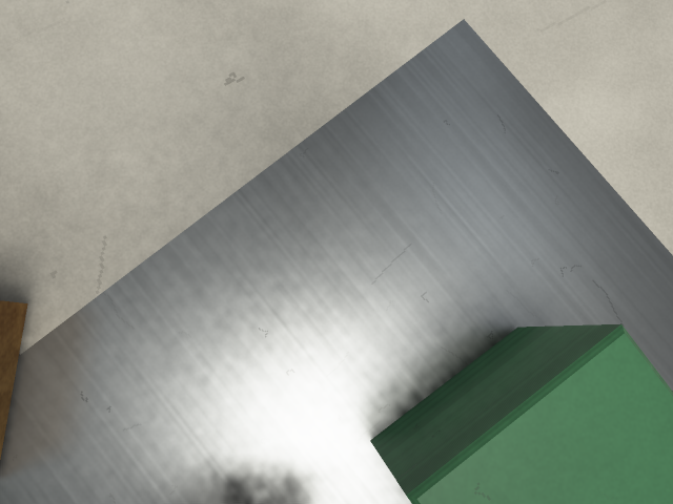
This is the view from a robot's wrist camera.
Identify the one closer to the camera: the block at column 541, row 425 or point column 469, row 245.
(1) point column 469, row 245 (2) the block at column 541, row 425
(2) the block at column 541, row 425
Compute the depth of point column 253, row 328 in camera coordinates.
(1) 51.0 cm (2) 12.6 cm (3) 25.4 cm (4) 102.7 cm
(2) 12.6 cm
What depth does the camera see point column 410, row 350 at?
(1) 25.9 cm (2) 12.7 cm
(2) 12.7 cm
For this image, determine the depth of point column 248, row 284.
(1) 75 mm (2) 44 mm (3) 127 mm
(3) 127 mm
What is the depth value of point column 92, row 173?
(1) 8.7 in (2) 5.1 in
(2) 5.1 in
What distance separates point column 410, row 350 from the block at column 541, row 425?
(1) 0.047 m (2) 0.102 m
(1) 0.047 m
